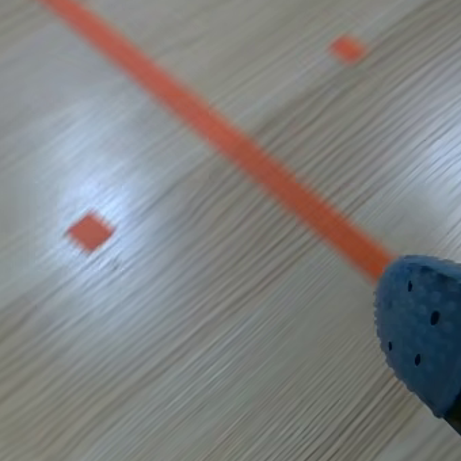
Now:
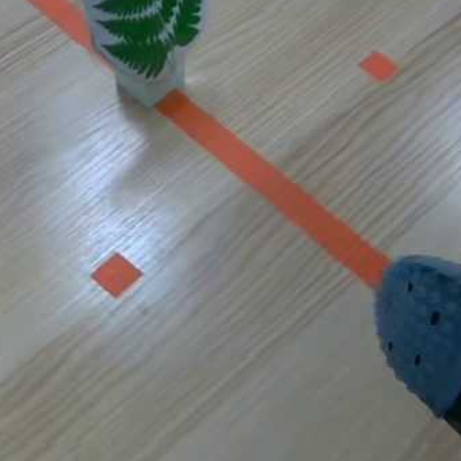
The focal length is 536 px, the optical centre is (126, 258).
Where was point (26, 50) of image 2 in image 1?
[11, 24]
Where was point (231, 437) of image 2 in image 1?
[196, 385]
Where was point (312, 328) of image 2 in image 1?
[278, 285]
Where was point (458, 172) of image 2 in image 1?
[420, 146]
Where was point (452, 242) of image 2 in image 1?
[412, 209]
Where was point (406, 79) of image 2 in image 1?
[373, 61]
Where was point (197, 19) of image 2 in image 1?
moved
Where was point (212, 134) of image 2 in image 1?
[187, 106]
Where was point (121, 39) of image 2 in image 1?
moved
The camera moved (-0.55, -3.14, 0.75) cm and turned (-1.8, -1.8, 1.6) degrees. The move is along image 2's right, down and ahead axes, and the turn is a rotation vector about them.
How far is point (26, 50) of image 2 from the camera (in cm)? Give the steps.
Match in image 1: (11, 24)
Lens distortion: small
With the camera's turn undone = (11, 24) rotated by (1.8, 1.8, -1.6) degrees = (20, 8)
Shift in y = 8 − 50 = -42 px
Pixels from centre = 8 − 258 = -250 px
Depth = (focal length × move down − pixels from centre × move ahead) ÷ shift = (536 × (-3.14) − (-250) × 0.75) ÷ (-42) = (-1683.04 − (-187.5)) ÷ (-42) = -1495.54 ÷ (-42) = 35.6 cm
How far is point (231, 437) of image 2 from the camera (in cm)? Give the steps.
Match in image 1: (196, 385)
Lens distortion: small
With the camera's turn undone = (196, 385) rotated by (1.8, 1.8, -1.6) degrees = (216, 366)
Shift in y = 366 − 437 = -71 px
Pixels from centre = 366 − 258 = 108 px
Depth = (focal length × move down − pixels from centre × move ahead) ÷ shift = (536 × (-3.14) − 108 × 0.75) ÷ (-71) = (-1683.04 − 81) ÷ (-71) = -1764.04 ÷ (-71) = 24.8 cm
